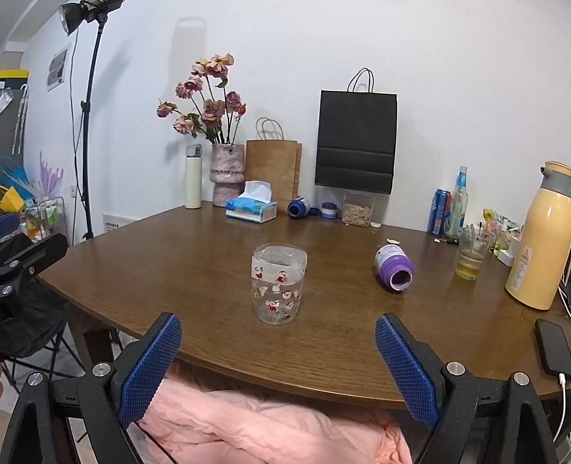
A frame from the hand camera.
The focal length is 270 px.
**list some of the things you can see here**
table, clear cup, vase of flowers, paper bags, bottles, tissues

**Tell me the distance from the viewpoint to the brown wooden table @ (x=205, y=248). [meters] Tell me briefly.**
Estimated at 0.560 m.

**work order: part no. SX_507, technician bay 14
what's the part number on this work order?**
SX_507

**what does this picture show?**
a brown wooden table with a clear patterned cup, bottles, paper bags and a vase of flowers on it, seen from between two gripper fingers.

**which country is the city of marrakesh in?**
morocco

**If you measured from the camera, would the purple bottle @ (x=392, y=268) or point (x=294, y=269) be closer? Tell me briefly.**
Going with point (x=294, y=269).

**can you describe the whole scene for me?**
a brown table stands in front of a plain white wall, with a clear cup near the middle and a purple and white container lying on its side. toward the back there are a vase of pinkish flowers, a brown paper bag and a black bag, and a yellow jug stands on the right. a black lamp stand is on the left, and pink fabric is bunched up below the table.

